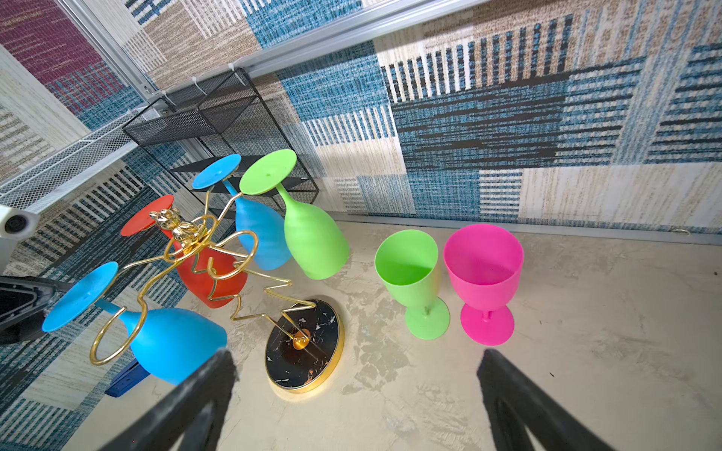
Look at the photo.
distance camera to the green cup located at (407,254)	374 mm
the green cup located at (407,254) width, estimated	66 mm
